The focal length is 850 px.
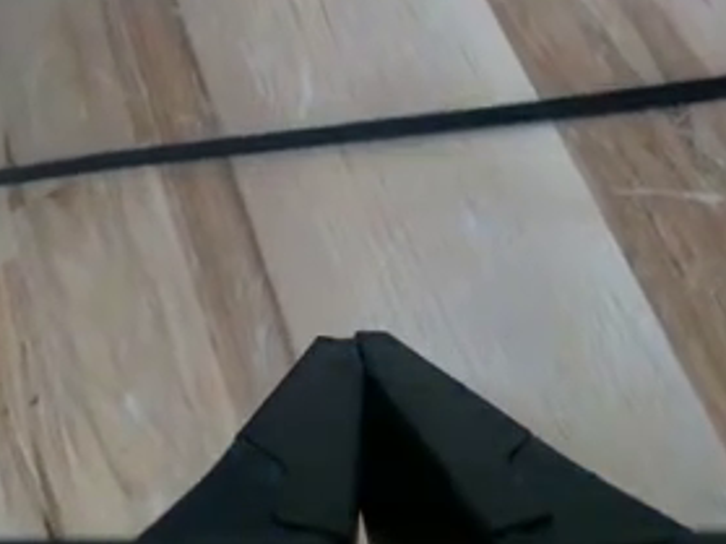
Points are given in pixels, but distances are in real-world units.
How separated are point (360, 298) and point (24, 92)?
0.375 feet

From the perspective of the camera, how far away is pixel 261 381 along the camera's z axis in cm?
18.7

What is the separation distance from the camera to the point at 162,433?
0.19 metres

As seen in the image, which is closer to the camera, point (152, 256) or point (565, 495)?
point (565, 495)

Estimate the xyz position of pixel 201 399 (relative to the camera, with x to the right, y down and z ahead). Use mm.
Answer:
(-37, 29, 190)

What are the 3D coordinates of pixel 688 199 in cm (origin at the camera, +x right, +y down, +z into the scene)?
(6.3, -1.4, 17.0)

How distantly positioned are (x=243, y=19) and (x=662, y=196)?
108 mm

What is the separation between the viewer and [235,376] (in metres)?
0.19

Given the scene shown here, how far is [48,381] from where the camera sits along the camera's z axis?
0.20 metres

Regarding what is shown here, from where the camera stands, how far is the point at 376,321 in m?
0.18

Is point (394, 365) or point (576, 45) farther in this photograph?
point (576, 45)

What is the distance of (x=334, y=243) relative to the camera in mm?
189

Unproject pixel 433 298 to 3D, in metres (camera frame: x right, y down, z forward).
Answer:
(0.014, 0.005, 0.180)

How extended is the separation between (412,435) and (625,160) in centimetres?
11.3

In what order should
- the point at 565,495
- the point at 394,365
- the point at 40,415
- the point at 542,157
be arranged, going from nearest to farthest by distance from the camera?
the point at 565,495 < the point at 394,365 < the point at 542,157 < the point at 40,415

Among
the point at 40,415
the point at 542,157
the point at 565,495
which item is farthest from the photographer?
the point at 40,415

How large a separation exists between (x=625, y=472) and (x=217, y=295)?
0.307 ft

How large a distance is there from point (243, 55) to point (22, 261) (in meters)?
0.08

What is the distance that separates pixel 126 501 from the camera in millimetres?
190

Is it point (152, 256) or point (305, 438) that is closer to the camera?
point (305, 438)

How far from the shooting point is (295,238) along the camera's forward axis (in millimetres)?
192

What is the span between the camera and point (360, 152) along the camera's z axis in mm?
191

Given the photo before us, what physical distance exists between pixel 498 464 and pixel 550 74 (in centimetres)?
12.9
